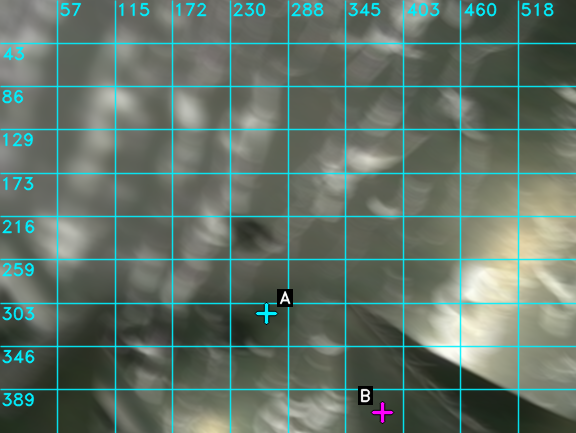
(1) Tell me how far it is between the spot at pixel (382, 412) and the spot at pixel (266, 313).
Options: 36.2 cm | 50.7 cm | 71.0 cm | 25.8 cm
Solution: 25.8 cm
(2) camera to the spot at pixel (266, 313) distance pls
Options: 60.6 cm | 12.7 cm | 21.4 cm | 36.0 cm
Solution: 36.0 cm
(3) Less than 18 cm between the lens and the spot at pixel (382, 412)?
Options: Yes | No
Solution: Yes
